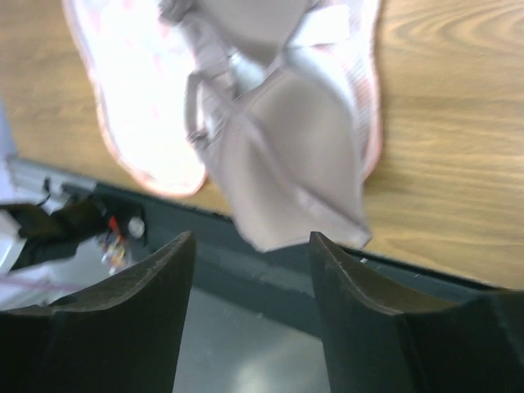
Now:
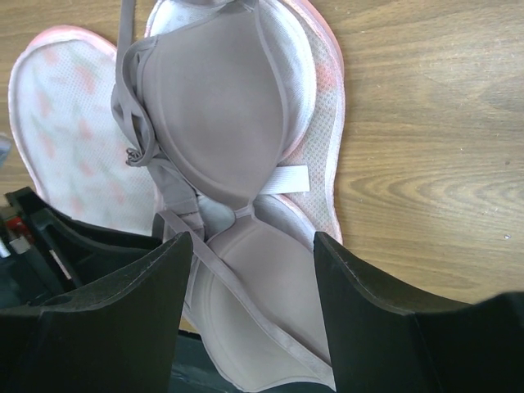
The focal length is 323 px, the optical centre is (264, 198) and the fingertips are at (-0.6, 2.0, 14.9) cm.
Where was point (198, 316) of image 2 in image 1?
[224, 177]
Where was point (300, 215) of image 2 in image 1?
[334, 69]
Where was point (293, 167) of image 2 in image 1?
[331, 8]
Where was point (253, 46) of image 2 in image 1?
out of view
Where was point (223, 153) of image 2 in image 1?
out of view
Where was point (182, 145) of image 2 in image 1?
out of view
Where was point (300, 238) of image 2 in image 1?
[331, 93]
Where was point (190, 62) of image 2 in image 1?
out of view
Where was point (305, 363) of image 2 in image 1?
[323, 221]
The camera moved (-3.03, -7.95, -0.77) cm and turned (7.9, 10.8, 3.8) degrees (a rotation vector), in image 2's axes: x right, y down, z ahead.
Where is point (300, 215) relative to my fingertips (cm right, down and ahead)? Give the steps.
In image 1: (334, 69)
Lens distortion: small
Without the rotation = (334, 69) rotated by (-7.9, -10.8, -3.8) degrees = (264, 118)
Disparity in y = 118 - 215 = -97 px
Pixels from centre = 118 - 198 = -80 px
Depth = (focal length * move down - pixels from centre * move ahead) / disparity = (323 * (-7.95) - (-80) * (-0.77)) / (-97) = (-2567.85 - 61.6) / (-97) = -2629.45 / (-97) = 27.1 cm
Right of the camera = (x - centre x) * depth / focal length = (300 - 264) * 27.1 / 323 = 3.0 cm
Down from the camera = (y - centre y) * depth / focal length = (215 - 198) * 27.1 / 323 = 1.4 cm
Offset = (right, down, depth) - fingertips = (3.0, 1.4, 27.1) - (-0.6, 2.0, 14.9) = (3.6, -0.6, 12.2) cm
Between the fingers? no
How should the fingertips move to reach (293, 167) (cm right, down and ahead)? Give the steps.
In image 1: (331, 8)
Lens distortion: small
Without the rotation = (331, 8) rotated by (-7.9, -10.8, -3.8) degrees = (257, 65)
Disparity in y = 65 - 167 = -102 px
Pixels from centre = 65 - 198 = -133 px
Depth = (focal length * move down - pixels from centre * move ahead) / disparity = (323 * (-7.95) - (-133) * (-0.77)) / (-102) = (-2567.85 - 102.41) / (-102) = -2670.26 / (-102) = 26.2 cm
Right of the camera = (x - centre x) * depth / focal length = (293 - 264) * 26.2 / 323 = 2.4 cm
Down from the camera = (y - centre y) * depth / focal length = (167 - 198) * 26.2 / 323 = -2.5 cm
Offset = (right, down, depth) - fingertips = (2.4, -2.5, 26.2) - (-0.6, 2.0, 14.9) = (3.0, -4.5, 11.3) cm
Between the fingers? no
